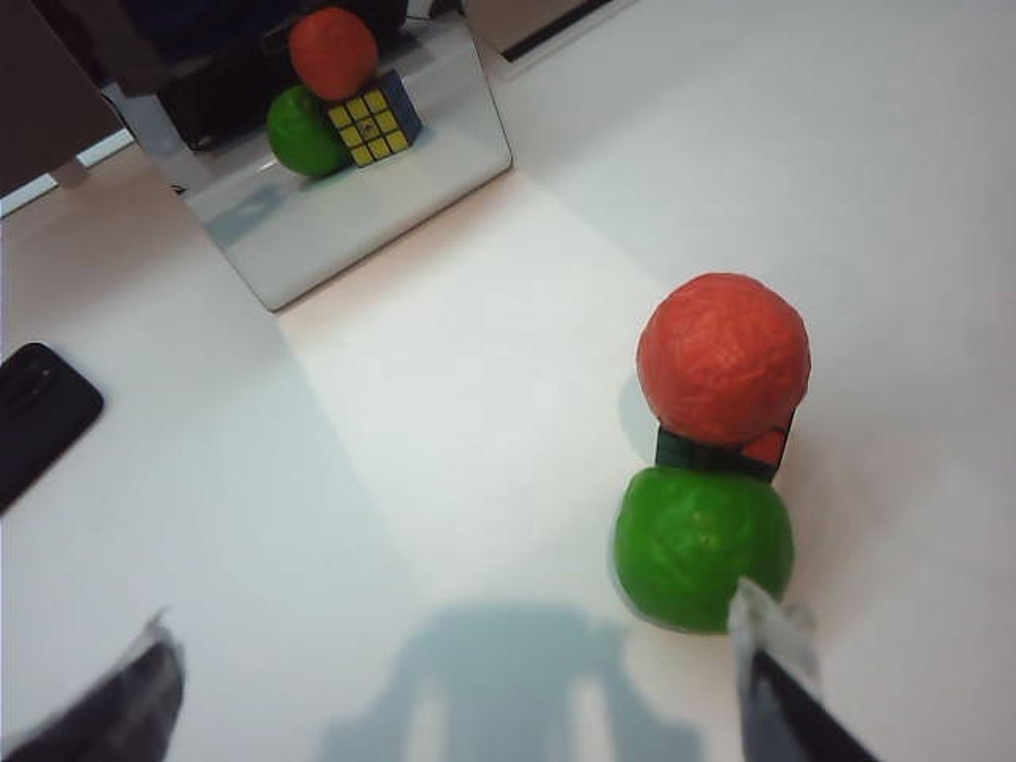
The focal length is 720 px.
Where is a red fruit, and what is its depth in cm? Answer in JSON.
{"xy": [724, 361], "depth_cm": 28.4}
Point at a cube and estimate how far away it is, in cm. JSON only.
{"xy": [378, 126], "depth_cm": 44.1}
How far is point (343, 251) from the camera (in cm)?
47.6
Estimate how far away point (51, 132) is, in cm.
51.1
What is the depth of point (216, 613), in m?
0.395
